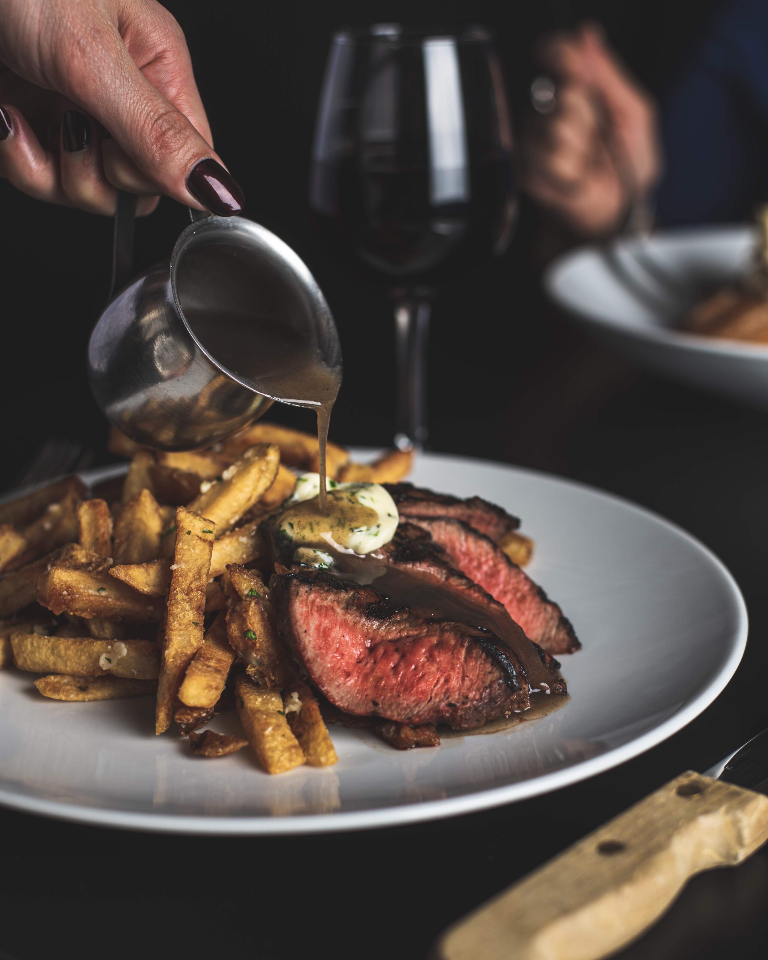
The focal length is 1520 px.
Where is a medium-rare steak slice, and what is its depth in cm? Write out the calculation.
Location: (395, 655)
Endpoints: (272, 599), (525, 707)
Size in the image = √((525 - 272)² + (707 - 599)²) = 275 px
Real size ≈ 8.3 cm
Depth = focal length × real size / size in the image = 1520 × 8.3 / 275 = 45.9 cm
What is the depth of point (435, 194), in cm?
64.0
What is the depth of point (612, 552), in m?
0.57
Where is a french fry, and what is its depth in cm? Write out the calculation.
Location: (183, 607)
Endpoints: (162, 732), (197, 515)
Size in the image = √((197 - 162)² + (732 - 515)²) = 220 px
Real size ≈ 6.7 cm
Depth = focal length × real size / size in the image = 1520 × 6.7 / 220 = 46.3 cm
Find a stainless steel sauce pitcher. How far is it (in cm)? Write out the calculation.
Location: (167, 345)
Endpoints: (111, 422), (278, 239)
Size in the image = √((278 - 111)² + (422 - 239)²) = 248 px
Real size ≈ 8.4 cm
Depth = focal length × real size / size in the image = 1520 × 8.4 / 248 = 51.5 cm
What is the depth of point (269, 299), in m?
0.53
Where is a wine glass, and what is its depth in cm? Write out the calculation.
Location: (413, 174)
Endpoints: (413, 30), (416, 444)
Size in the image = √((416 - 413)² + (444 - 30)²) = 414 px
Real size ≈ 17.7 cm
Depth = focal length × real size / size in the image = 1520 × 17.7 / 414 = 65.0 cm
